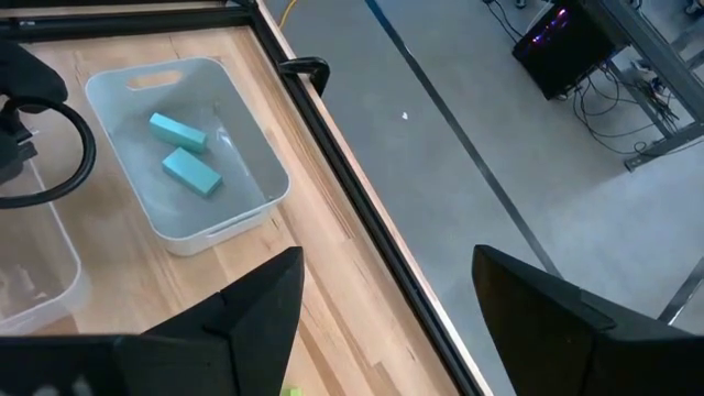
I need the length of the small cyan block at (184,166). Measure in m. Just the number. 0.063
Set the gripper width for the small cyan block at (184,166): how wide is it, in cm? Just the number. 3.2
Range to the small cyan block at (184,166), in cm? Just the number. 40.9
